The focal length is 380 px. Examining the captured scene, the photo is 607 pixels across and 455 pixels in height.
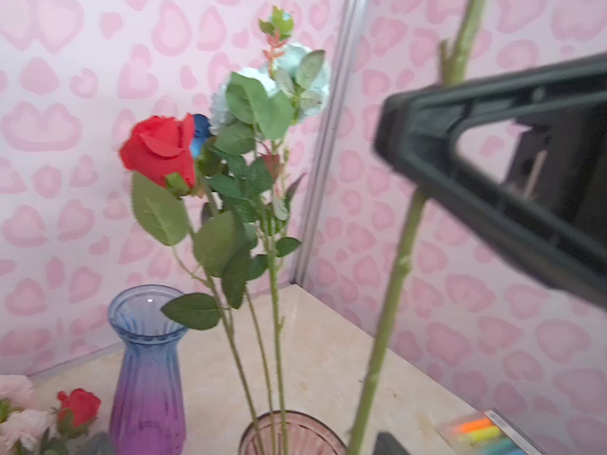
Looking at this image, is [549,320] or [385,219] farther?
[385,219]

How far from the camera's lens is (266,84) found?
1.122ft

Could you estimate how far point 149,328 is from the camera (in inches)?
17.48

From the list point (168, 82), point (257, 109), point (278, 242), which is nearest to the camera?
point (257, 109)

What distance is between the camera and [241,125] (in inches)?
13.68

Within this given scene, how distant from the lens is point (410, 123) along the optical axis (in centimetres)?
9.6

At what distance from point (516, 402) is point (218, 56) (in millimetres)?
793

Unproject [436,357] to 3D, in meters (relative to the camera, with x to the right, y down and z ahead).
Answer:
(0.269, 0.256, 0.839)

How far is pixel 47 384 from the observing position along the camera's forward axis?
1.741 ft

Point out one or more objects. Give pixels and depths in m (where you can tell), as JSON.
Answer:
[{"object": "long green stem", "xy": [385, 322]}, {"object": "blue-purple vase", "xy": [146, 386], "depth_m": 0.410}]

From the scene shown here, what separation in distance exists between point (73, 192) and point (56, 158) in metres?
0.054

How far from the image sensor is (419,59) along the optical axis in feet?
2.540

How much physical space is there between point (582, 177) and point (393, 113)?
0.203ft

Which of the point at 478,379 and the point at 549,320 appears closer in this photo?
the point at 549,320

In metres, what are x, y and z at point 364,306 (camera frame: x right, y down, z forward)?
(0.136, 0.178, 0.933)

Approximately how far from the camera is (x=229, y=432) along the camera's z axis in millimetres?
548

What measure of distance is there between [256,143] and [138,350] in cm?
24.5

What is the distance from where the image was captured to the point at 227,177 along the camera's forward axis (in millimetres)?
347
